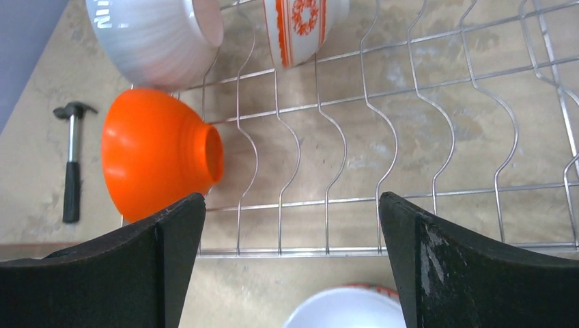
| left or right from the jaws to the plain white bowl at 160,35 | left |
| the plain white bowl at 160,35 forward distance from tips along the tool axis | 14 centimetres |
